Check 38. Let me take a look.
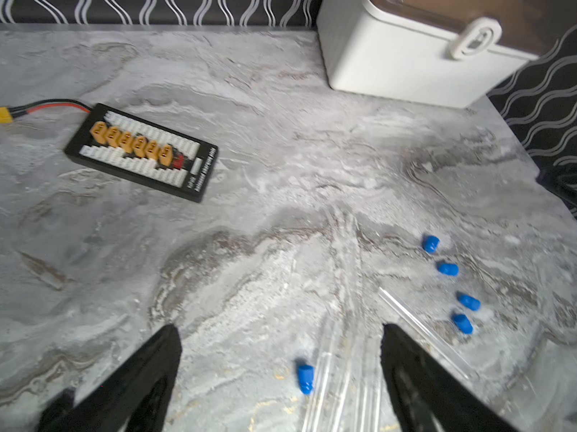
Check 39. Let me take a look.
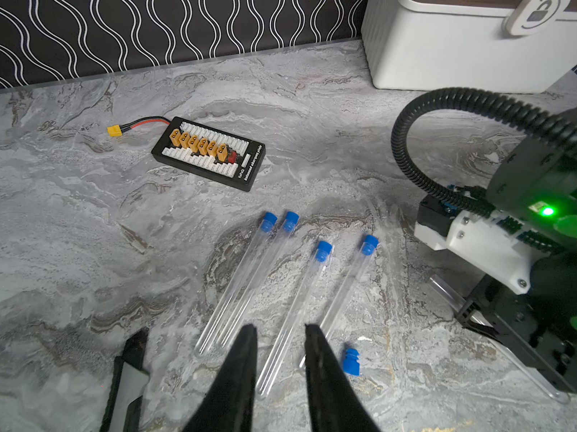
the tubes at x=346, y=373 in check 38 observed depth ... 27.1 cm
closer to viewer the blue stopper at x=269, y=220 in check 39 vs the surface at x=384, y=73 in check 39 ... the blue stopper at x=269, y=220 in check 39
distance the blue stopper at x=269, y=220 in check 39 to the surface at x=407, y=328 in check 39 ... 18.9 cm
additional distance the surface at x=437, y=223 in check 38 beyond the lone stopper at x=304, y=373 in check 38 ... 13.2 cm
